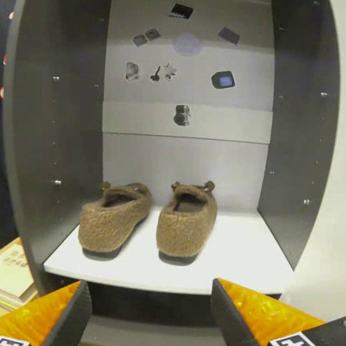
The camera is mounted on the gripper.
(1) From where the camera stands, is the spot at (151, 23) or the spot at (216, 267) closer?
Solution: The spot at (216, 267)
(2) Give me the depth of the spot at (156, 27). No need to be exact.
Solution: ~45 centimetres
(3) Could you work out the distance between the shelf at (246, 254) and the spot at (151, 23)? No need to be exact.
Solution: ~51 centimetres
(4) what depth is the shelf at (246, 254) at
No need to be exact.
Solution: ~35 centimetres
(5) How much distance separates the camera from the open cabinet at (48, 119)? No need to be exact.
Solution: ~31 centimetres
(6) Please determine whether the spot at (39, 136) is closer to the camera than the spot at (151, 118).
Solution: Yes
